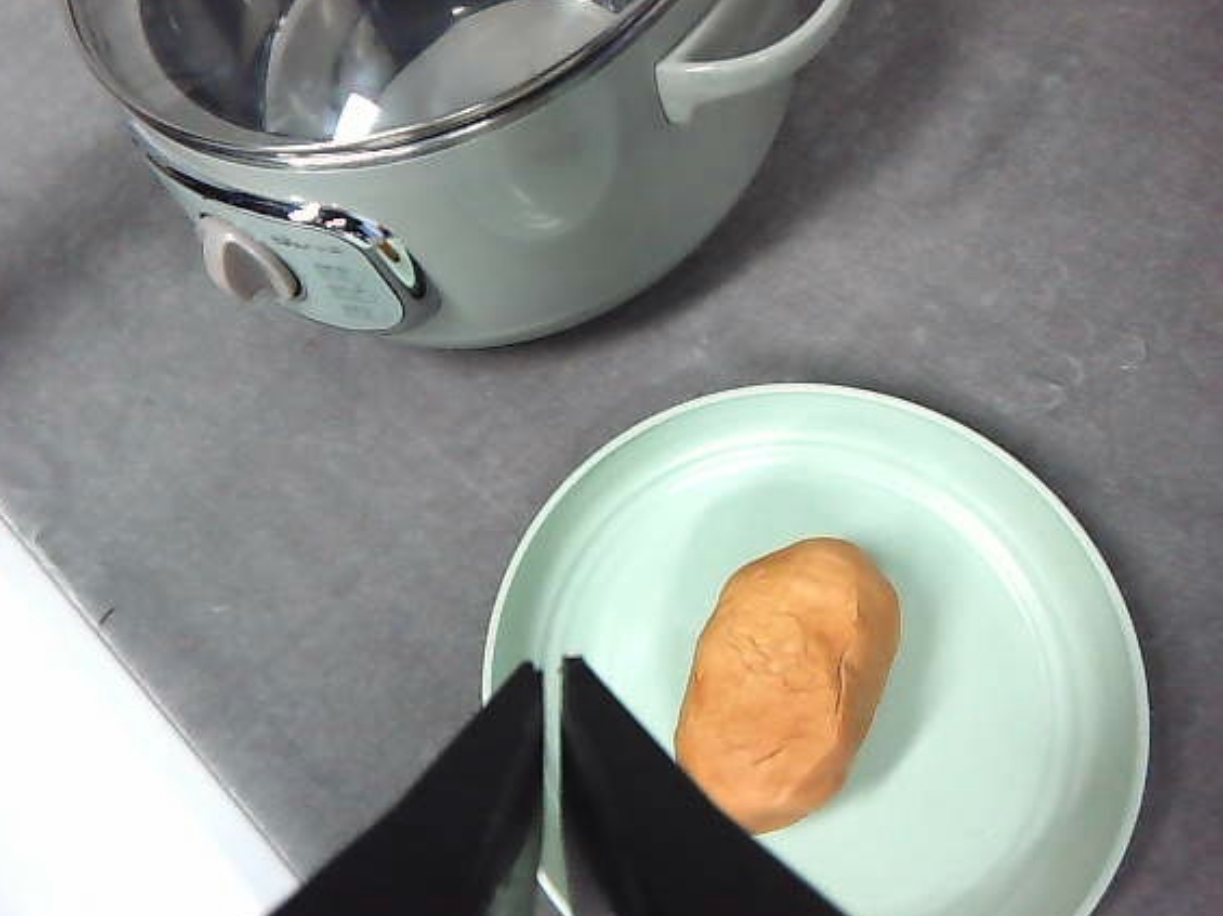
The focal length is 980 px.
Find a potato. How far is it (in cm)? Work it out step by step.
Location: (788, 681)
Edge pixels: (698, 637), (874, 721)
Span in the image = √((874 − 698)² + (721 − 637)²) = 195 px
Physical span ≈ 5.5 cm
Depth = focal length × physical span ÷ span in the image = 980 × 5.5 ÷ 195 = 27.6 cm
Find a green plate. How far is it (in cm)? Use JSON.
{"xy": [996, 570], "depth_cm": 32.0}
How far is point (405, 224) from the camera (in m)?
0.302
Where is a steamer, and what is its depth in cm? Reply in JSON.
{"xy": [468, 137], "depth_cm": 27.5}
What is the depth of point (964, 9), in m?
0.402
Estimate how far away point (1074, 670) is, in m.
0.300
